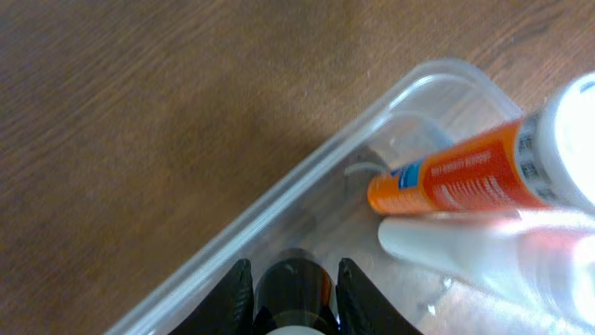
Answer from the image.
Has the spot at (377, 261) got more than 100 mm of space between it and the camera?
yes
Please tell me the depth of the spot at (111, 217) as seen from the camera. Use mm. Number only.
194
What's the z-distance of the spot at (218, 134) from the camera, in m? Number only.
0.206
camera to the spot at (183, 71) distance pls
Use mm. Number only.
211
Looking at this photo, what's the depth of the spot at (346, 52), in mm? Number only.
219
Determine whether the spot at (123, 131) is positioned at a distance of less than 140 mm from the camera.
no
